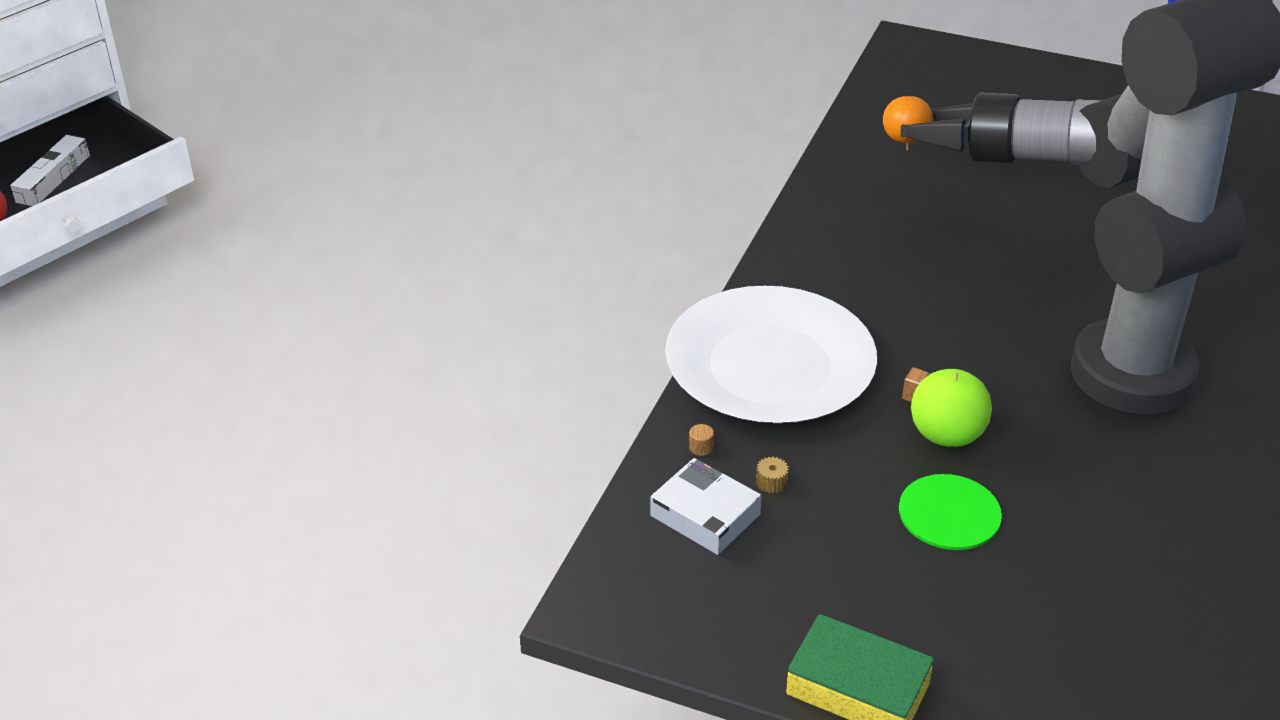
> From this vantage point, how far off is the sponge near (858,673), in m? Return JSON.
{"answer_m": 1.42}
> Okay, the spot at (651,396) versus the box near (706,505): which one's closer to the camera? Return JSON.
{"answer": "box near (706,505)"}
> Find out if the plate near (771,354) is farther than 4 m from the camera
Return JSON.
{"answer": false}
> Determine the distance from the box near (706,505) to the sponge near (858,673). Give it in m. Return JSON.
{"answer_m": 0.25}
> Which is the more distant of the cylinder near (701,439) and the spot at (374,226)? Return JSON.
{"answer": "spot at (374,226)"}
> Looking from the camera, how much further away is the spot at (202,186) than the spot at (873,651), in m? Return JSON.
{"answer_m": 1.68}
